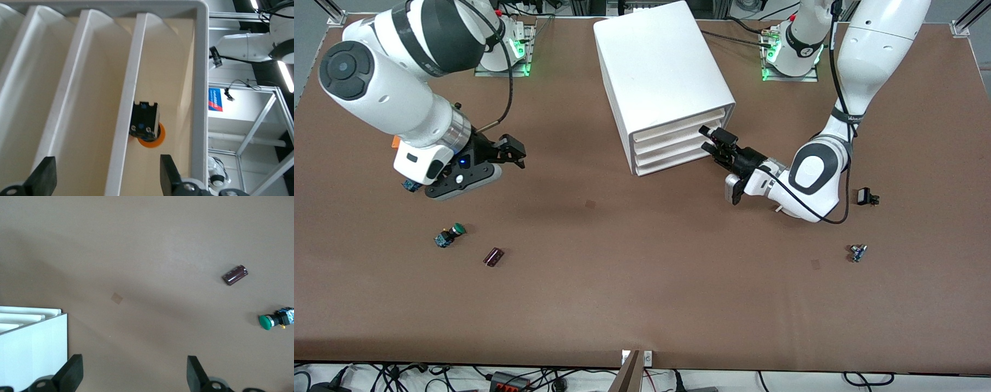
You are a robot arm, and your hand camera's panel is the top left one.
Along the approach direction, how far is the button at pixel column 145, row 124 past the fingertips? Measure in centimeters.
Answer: 6
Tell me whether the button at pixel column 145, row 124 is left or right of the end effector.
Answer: right
